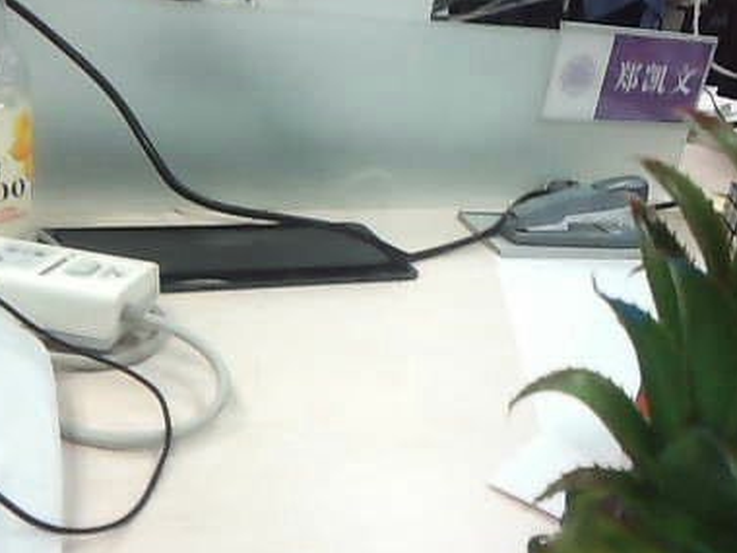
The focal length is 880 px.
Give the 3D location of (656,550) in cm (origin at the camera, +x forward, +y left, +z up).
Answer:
(20.1, -6.4, -6.1)

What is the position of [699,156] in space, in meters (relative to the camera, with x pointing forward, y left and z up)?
(1.126, -0.414, 0.151)

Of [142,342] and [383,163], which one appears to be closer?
[142,342]

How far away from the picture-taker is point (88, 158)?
65.9 centimetres

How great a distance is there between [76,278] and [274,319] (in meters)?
0.133

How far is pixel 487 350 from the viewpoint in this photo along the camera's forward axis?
0.559m

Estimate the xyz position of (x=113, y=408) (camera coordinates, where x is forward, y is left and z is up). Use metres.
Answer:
(0.437, 0.128, -0.066)

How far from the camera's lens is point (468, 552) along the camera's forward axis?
1.253 feet

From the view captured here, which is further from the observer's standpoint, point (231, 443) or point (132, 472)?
point (231, 443)

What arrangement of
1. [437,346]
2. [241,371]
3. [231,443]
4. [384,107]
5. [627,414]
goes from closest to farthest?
[627,414], [231,443], [241,371], [437,346], [384,107]

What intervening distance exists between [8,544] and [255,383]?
18.0cm

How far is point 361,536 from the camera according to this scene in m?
0.379

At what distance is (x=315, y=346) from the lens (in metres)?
0.528

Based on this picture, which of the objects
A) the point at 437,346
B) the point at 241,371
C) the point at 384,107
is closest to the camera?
the point at 241,371

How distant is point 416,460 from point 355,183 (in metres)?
0.374

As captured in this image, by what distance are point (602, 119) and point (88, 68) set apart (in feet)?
1.569

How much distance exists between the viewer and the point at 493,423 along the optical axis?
479 mm

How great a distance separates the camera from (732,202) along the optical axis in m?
0.800

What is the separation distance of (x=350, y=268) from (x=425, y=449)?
8.30 inches

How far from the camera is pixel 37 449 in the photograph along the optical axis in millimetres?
362

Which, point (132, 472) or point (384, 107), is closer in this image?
point (132, 472)

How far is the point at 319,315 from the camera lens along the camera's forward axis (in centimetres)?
56.7

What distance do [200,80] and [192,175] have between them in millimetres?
78
